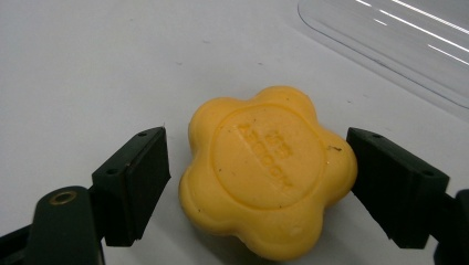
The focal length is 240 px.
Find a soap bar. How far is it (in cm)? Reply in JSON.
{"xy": [271, 170], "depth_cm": 7.8}
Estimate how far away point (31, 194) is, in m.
0.110
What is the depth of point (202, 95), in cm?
13.1
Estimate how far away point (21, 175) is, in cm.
11.4
